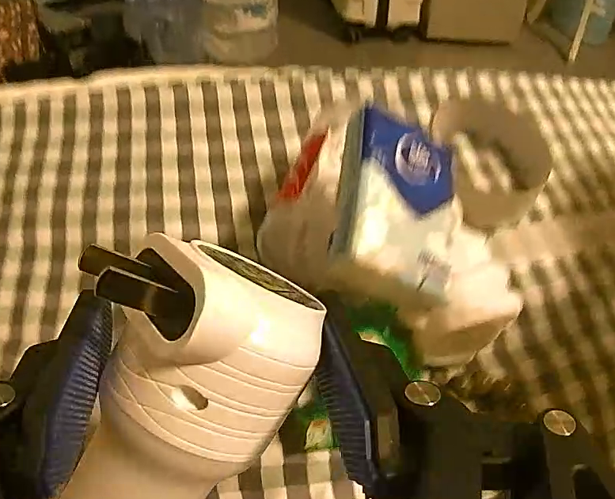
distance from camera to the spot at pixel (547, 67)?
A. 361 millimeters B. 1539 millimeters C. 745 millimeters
B.

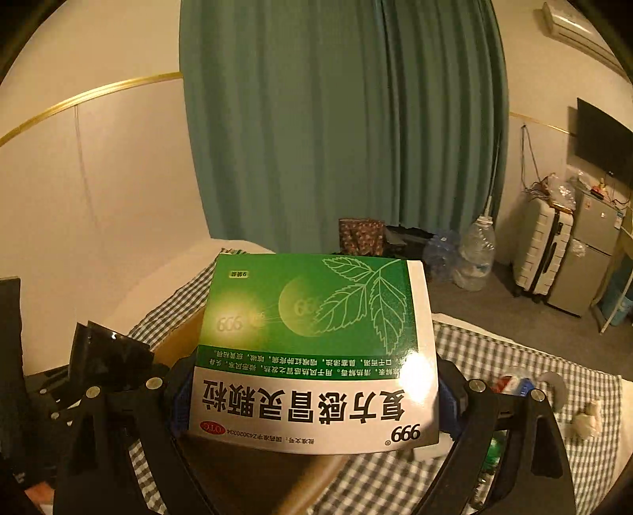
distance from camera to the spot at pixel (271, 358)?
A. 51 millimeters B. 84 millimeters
B.

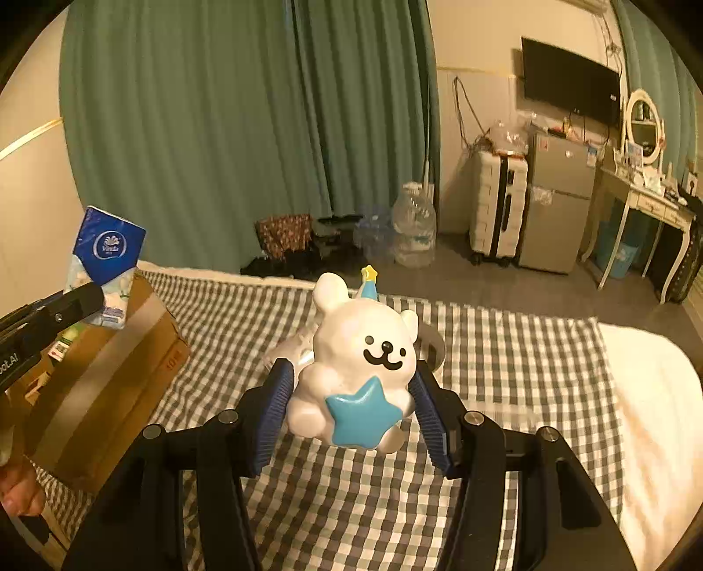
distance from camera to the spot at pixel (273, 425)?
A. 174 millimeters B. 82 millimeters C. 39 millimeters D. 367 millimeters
B.

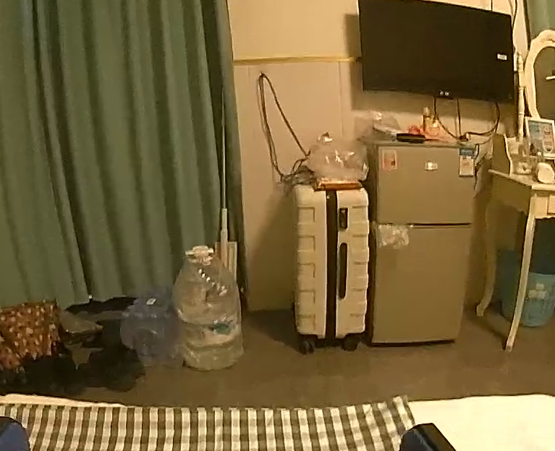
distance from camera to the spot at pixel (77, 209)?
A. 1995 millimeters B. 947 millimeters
A.

